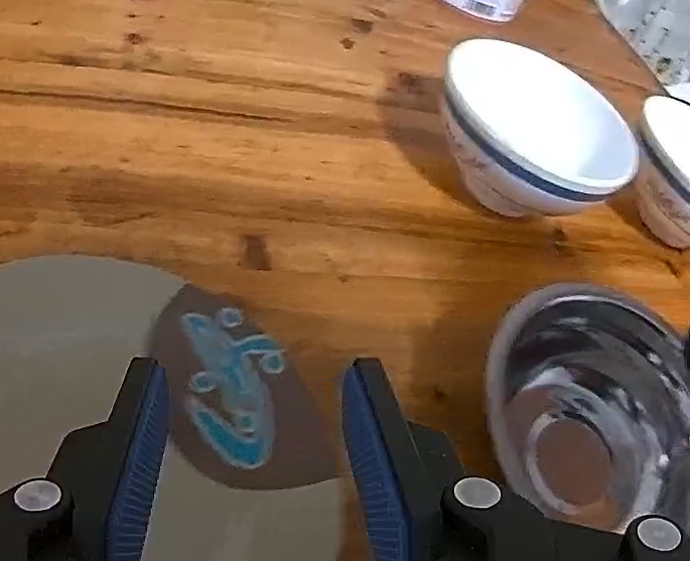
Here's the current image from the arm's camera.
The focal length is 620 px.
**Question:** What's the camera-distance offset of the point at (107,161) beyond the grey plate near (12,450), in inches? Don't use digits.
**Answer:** Four inches

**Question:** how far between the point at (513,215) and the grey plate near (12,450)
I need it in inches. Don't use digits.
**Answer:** Ten inches

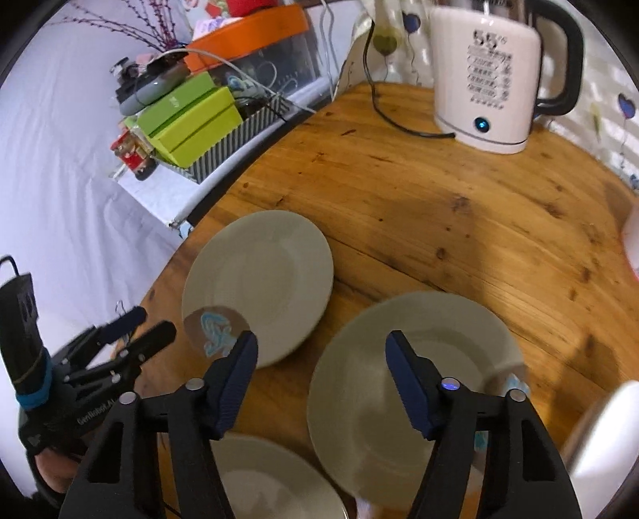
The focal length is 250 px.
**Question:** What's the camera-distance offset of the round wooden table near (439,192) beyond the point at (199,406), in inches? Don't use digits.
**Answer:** Six inches

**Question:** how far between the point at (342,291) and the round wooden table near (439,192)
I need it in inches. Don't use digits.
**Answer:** Six inches

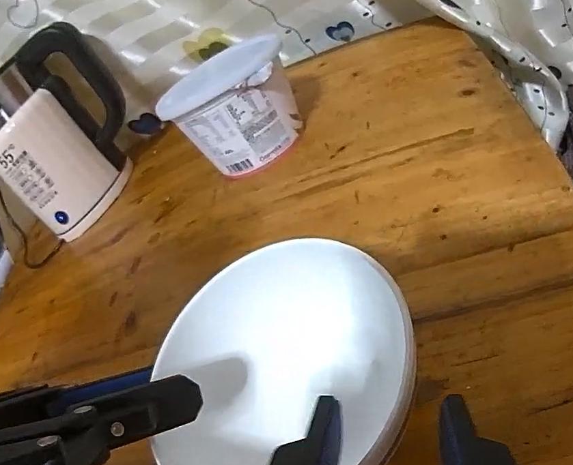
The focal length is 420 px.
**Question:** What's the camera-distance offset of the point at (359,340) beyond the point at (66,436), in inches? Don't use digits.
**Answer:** Two inches

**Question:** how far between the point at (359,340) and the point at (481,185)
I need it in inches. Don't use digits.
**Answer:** Five inches

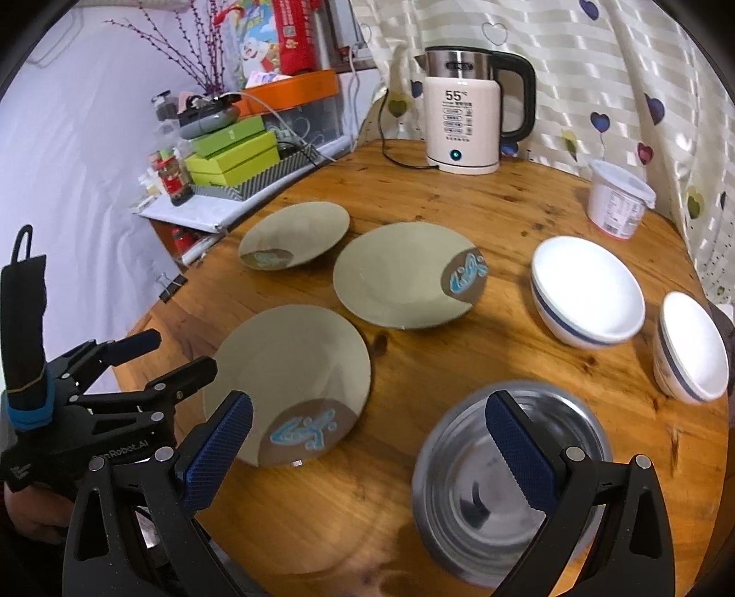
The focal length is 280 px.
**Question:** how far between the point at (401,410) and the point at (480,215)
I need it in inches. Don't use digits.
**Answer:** Eleven inches

